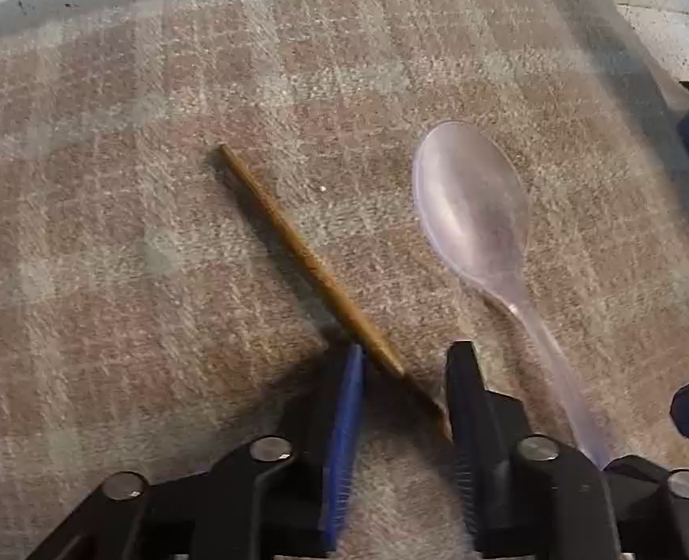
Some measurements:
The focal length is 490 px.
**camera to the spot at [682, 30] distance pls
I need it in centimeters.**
~31.0 cm

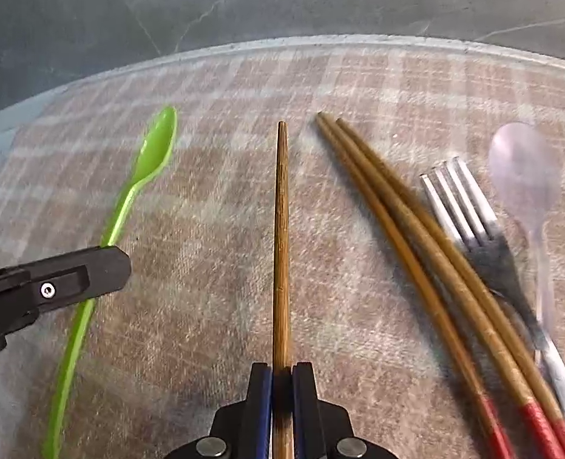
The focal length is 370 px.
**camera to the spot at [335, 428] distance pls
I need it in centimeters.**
~8.3 cm

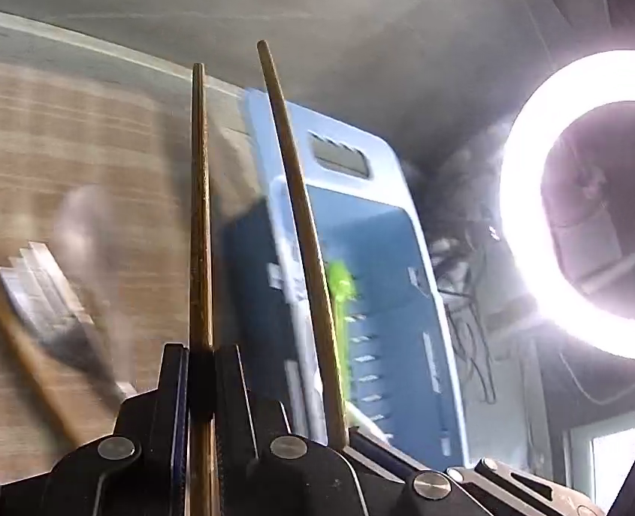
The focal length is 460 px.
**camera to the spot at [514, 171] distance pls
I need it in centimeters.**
~36.3 cm

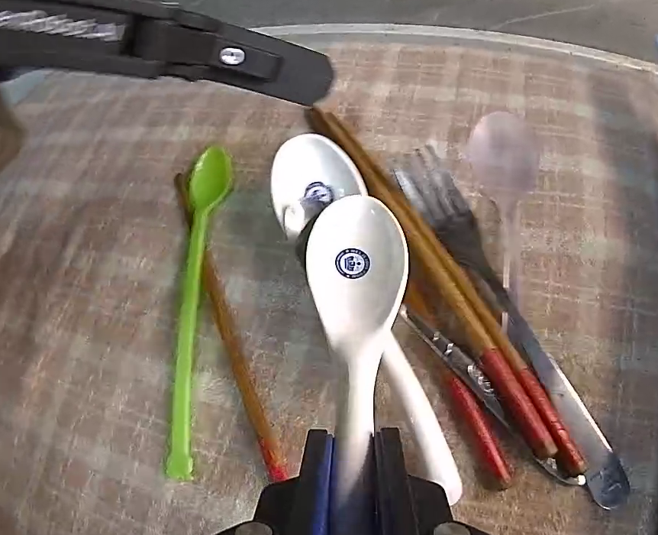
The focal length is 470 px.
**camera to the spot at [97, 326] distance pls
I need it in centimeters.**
~22.1 cm

